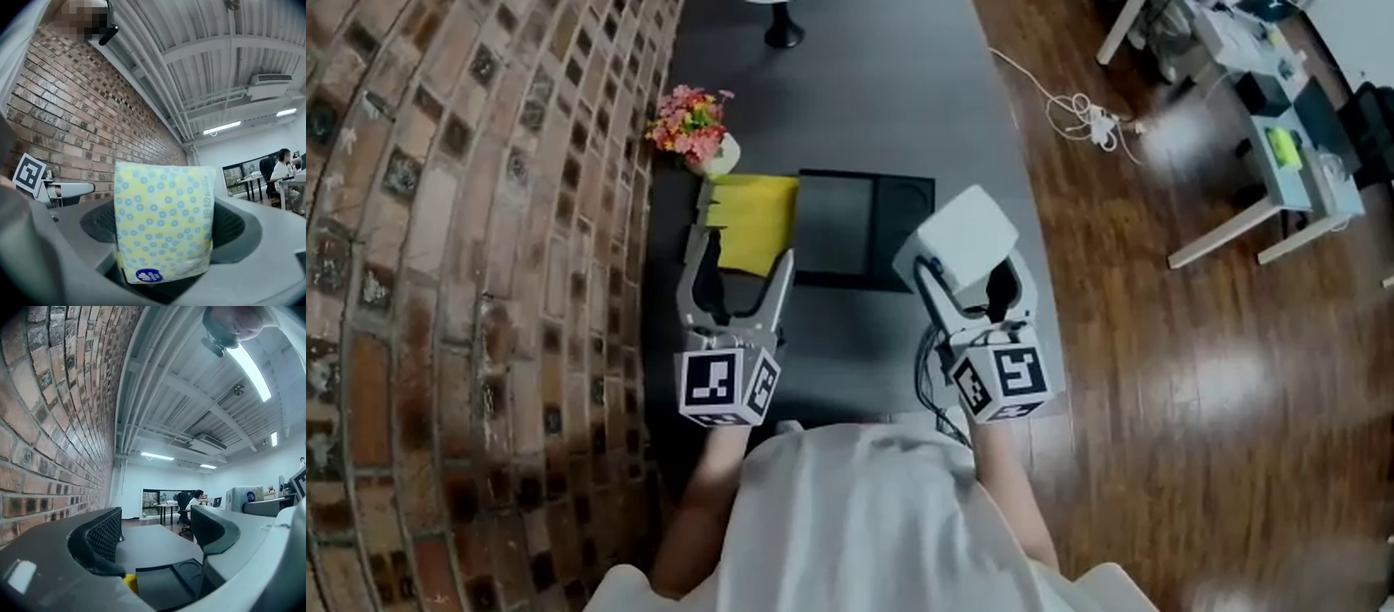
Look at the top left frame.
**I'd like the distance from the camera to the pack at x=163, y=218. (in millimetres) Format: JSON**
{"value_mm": 61}

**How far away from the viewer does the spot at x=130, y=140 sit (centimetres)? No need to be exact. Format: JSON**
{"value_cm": 89}

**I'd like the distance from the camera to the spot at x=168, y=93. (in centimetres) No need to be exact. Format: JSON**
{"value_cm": 135}

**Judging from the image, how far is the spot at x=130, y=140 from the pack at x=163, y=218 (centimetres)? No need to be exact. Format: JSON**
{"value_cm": 87}

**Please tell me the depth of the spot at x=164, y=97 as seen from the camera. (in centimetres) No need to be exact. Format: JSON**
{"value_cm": 164}

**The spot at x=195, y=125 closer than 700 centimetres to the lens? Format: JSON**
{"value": true}

